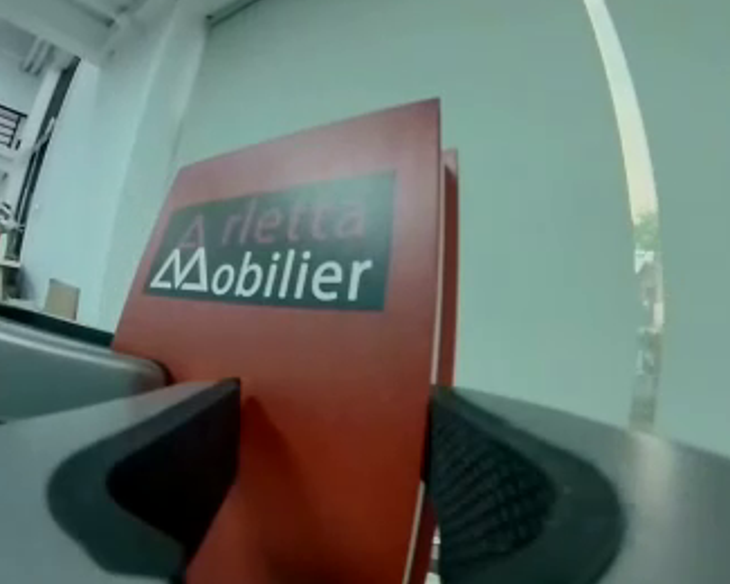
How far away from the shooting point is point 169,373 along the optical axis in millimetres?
136

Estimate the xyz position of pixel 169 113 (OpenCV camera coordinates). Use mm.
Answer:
(-955, -839, 1335)

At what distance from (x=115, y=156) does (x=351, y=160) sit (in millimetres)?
1790

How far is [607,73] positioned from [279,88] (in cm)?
105.6

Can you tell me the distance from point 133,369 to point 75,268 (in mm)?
1914

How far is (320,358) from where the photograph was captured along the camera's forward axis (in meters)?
0.118

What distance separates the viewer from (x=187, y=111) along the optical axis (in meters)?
1.387

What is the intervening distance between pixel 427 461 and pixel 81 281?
186.6cm

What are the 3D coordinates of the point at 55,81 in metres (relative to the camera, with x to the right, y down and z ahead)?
(-5.793, -3.625, 4.025)

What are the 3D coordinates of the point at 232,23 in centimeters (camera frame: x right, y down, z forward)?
(-67.6, -135.5, 131.0)

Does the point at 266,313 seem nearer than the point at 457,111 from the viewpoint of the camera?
Yes

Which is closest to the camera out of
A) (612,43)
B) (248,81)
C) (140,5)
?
(612,43)

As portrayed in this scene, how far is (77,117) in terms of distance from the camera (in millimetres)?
1879

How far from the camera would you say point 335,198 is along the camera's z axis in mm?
127

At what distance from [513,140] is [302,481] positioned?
81.2 centimetres

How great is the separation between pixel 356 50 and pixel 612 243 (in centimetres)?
93.7

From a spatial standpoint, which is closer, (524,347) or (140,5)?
(524,347)

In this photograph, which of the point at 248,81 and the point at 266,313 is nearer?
the point at 266,313

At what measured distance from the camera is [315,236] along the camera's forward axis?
0.415 ft

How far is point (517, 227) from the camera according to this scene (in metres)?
0.704

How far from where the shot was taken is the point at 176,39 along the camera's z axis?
1.282m

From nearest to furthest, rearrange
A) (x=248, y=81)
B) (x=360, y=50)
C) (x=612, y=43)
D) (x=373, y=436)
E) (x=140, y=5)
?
1. (x=373, y=436)
2. (x=612, y=43)
3. (x=360, y=50)
4. (x=248, y=81)
5. (x=140, y=5)

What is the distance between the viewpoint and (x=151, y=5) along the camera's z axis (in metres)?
1.333
